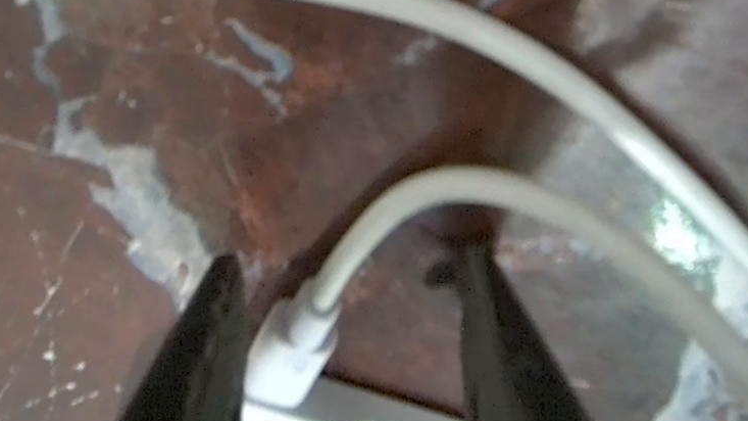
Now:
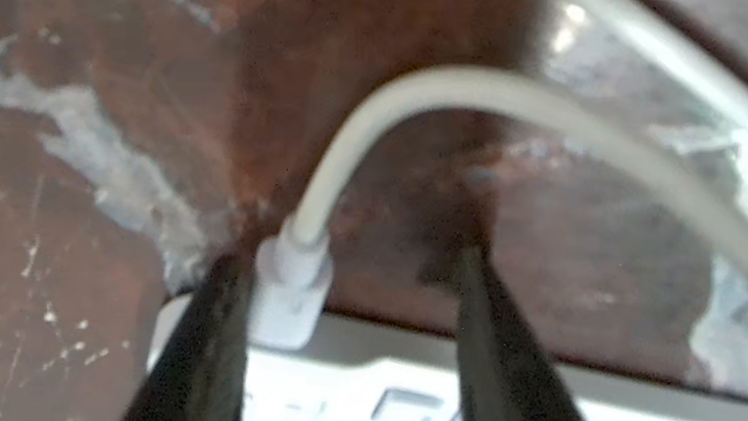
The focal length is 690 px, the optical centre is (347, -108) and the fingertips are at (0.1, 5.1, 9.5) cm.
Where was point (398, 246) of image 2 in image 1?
[402, 319]
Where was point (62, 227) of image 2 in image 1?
[88, 272]
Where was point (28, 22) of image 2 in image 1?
[110, 86]
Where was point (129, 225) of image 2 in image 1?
[153, 276]
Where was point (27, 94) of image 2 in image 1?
[90, 148]
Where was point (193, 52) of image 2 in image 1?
[256, 129]
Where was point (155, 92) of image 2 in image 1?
[212, 159]
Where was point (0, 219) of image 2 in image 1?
[28, 258]
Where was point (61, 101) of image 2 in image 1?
[121, 158]
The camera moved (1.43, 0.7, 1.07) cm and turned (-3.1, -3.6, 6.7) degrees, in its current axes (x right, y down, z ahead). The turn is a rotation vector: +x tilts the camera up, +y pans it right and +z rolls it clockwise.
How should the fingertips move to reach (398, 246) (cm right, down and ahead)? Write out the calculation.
Same point in image 1: (402, 319)
Lens distortion: small
With the camera's turn undone = (402, 319) rotated by (3.1, 3.6, -6.7) degrees = (490, 261)
Shift in x = 490 - 398 = 92 px
Pixels from centre = 490 - 347 = 143 px
Depth = (focal length × move right - pixels from centre × move ahead) / shift = (690 × 1.43 - 143 × 1.07) / 92 = (986.7 - 153.01) / 92 = 833.69 / 92 = 9.1 cm
Right of the camera ≈ 0.7 cm
Down from the camera ≈ 4.3 cm
Offset = (right, down, depth) - fingertips = (0.7, 4.3, 9.1) - (0.1, 5.1, 9.5) = (0.6, -0.8, -0.4) cm
Between the fingers? yes
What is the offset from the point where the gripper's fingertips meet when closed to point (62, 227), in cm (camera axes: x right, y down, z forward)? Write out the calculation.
Same point in image 1: (88, 272)
Lens distortion: small
With the camera's turn undone = (88, 272) rotated by (3.1, 3.6, -6.7) degrees = (184, 242)
Shift in x = 184 - 62 = 122 px
Pixels from centre = 184 - 347 = -163 px
Depth = (focal length × move right - pixels from centre × move ahead) / shift = (690 × 1.43 - (-163) × 1.07) / 122 = (986.7 - (-174.41)) / 122 = 1161.11 / 122 = 9.5 cm
Right of the camera ≈ -3.9 cm
Down from the camera ≈ 4.3 cm
Offset = (right, down, depth) - fingertips = (-3.9, 4.3, 9.5) - (0.1, 5.1, 9.5) = (-4.0, -0.8, 0.0) cm
Between the fingers? maybe
